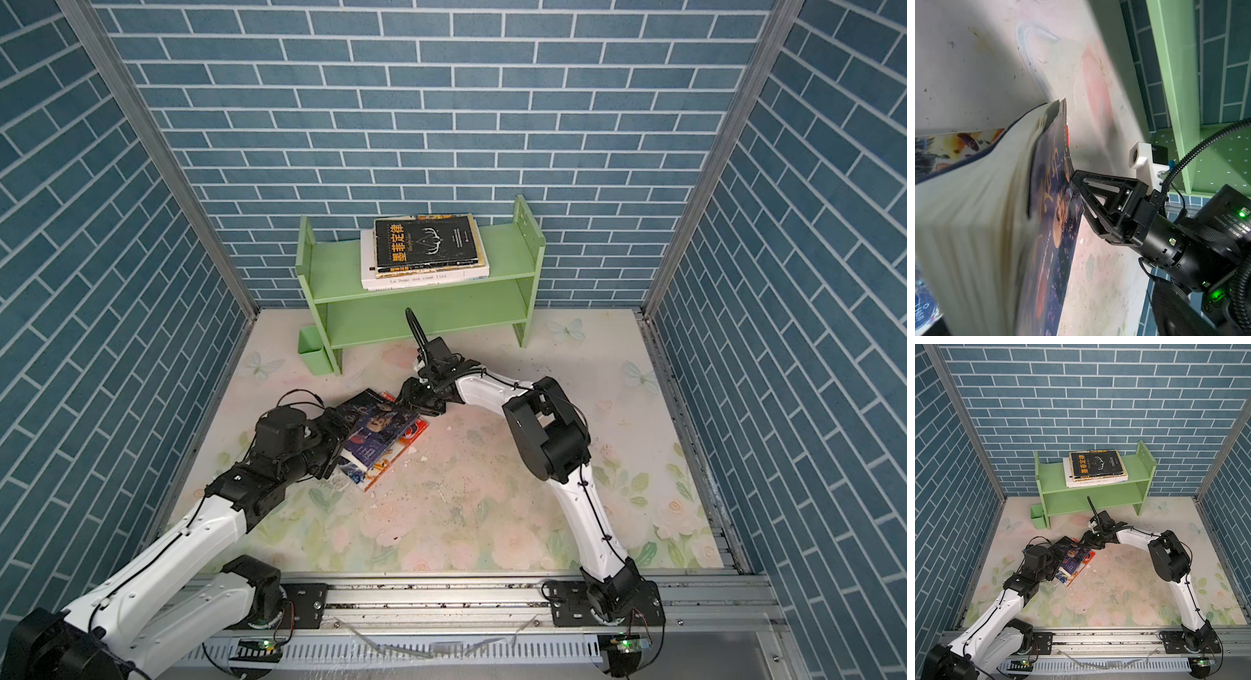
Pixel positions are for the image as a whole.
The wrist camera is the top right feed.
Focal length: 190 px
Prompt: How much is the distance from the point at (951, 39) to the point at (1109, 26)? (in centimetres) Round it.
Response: approx 31 cm

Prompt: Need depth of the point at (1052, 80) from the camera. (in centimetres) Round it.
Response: The depth is 25 cm.

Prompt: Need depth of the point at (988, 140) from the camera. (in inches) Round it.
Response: Close to 7 in.

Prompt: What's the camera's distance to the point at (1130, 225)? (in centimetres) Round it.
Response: Close to 20 cm.

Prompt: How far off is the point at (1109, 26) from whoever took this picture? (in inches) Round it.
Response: It's about 15 in away.

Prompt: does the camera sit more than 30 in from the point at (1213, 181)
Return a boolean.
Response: False

